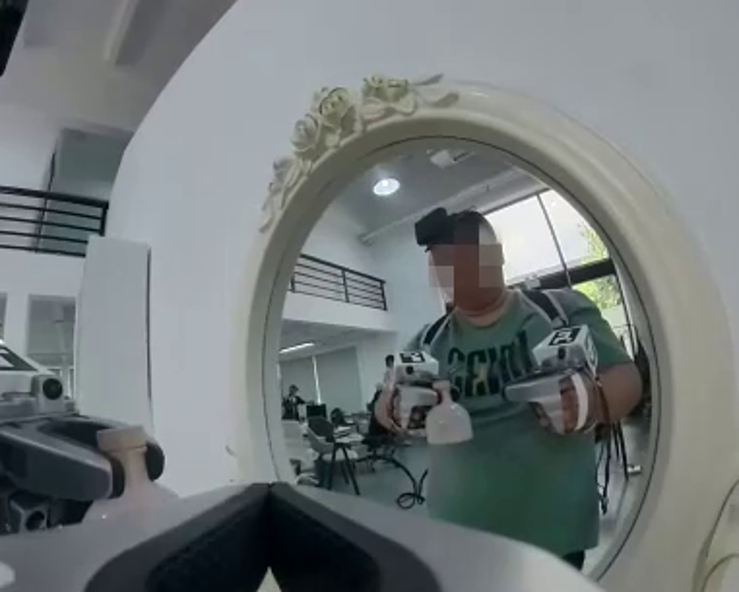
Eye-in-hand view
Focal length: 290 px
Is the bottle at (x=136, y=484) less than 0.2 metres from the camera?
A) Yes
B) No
A) Yes
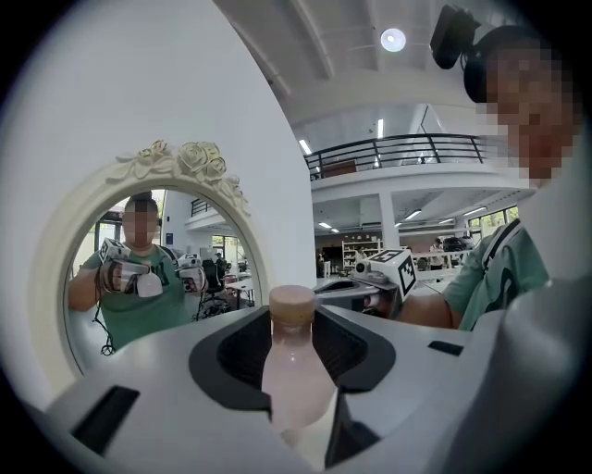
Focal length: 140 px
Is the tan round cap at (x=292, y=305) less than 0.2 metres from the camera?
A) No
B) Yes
B) Yes
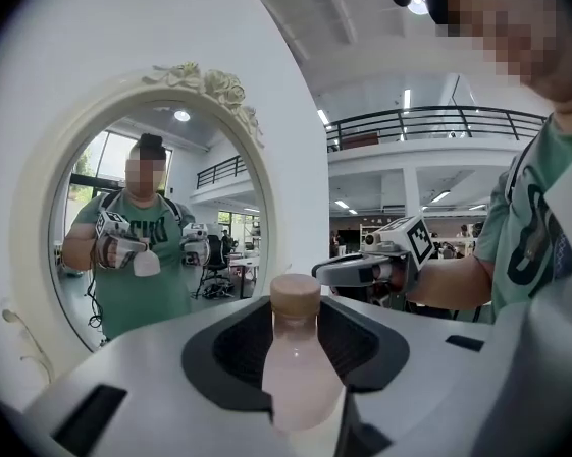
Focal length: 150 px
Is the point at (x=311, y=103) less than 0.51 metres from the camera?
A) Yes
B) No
B) No
